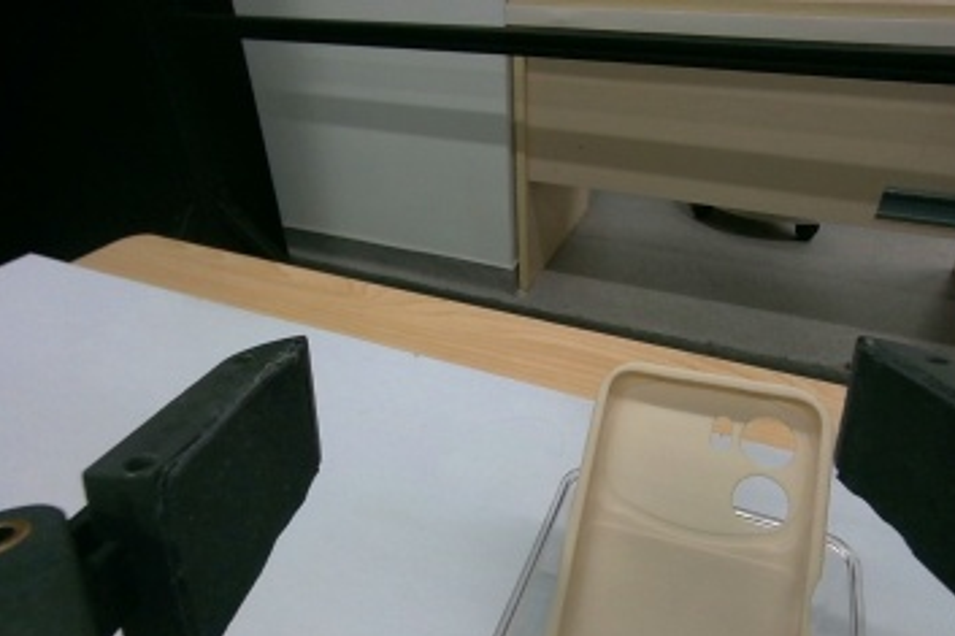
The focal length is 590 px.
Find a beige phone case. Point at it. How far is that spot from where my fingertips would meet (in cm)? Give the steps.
Where the fingertips would meet: at (570, 358), depth ≈ 11.2 cm
Beige phone case: at (688, 529), depth ≈ 20.0 cm
Forward = object depth - fingertip depth = 20.0 - 11.2 = 8.8 cm
Right of the fingertips ≈ 4.7 cm
Down from the fingertips ≈ 6.3 cm
Distance = sqrt(forward^2 + right^2 + down^2) = sqrt(8.8^2 + 4.7^2 + 6.3^2) = 11.8 cm
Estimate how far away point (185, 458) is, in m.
0.06
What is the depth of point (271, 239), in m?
1.56
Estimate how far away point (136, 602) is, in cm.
6.0
